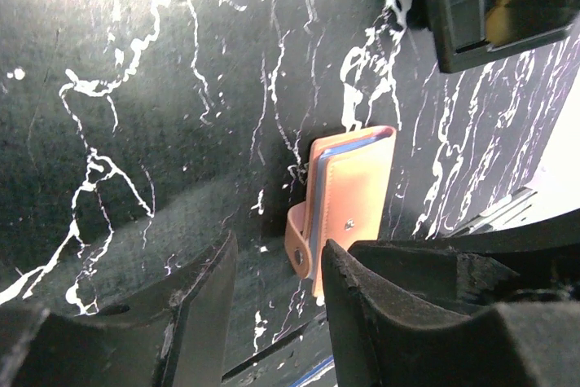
* **fingertips → the card holder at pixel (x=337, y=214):** 8.2 cm.
